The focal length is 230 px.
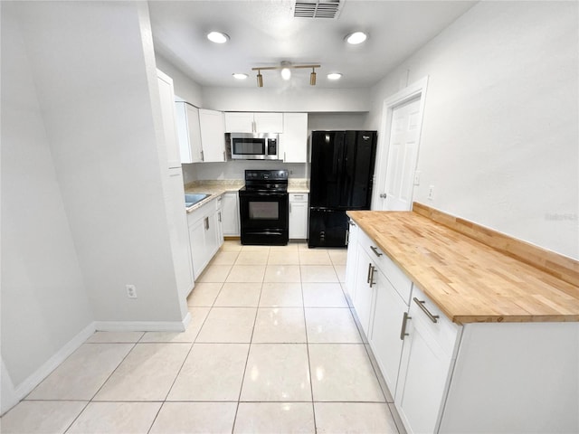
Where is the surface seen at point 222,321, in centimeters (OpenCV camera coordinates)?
(-60, 93, 200)

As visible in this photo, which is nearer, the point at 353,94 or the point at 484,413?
the point at 484,413

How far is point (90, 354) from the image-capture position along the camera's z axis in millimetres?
1659

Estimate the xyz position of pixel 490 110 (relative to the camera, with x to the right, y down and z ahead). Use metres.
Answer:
(1.23, -0.65, 1.38)

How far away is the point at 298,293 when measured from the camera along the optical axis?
7.88 feet

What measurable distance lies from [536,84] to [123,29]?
2.32 metres

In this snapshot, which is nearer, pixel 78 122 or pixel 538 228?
pixel 538 228

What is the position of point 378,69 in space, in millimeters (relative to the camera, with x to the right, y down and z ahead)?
(1051, -1744, 2662)

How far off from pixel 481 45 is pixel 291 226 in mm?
2828

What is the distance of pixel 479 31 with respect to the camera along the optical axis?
1.47 m

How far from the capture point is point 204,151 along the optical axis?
3.41 metres

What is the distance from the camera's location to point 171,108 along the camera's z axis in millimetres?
2002

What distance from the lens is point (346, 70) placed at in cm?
271

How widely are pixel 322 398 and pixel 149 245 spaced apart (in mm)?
1579

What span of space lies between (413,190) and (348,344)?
1534 mm

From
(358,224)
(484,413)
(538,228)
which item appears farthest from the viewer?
(358,224)

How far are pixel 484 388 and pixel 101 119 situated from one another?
2.44 meters

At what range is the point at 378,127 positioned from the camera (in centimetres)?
310

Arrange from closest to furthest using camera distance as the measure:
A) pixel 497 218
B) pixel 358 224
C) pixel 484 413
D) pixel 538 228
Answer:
pixel 484 413 < pixel 538 228 < pixel 497 218 < pixel 358 224

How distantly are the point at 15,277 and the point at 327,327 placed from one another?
6.96 ft

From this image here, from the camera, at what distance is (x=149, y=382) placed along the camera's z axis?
145cm

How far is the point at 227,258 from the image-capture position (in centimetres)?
325

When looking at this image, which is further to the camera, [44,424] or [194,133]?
[194,133]
